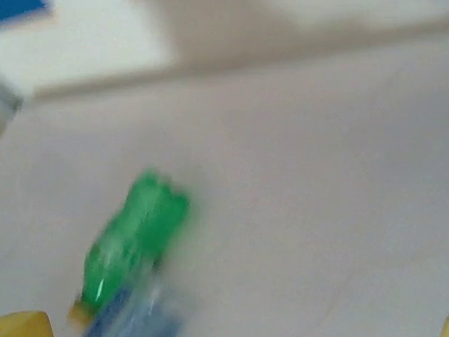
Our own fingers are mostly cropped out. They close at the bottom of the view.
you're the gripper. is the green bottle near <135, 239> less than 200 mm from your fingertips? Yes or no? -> no
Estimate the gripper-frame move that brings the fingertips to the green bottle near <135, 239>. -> 102 mm left, 161 mm down and 268 mm forward
